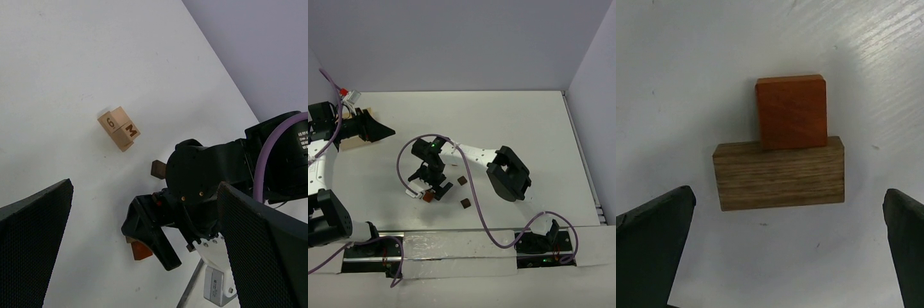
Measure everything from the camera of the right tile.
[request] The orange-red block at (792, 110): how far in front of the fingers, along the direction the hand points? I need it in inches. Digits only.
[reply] 1.0
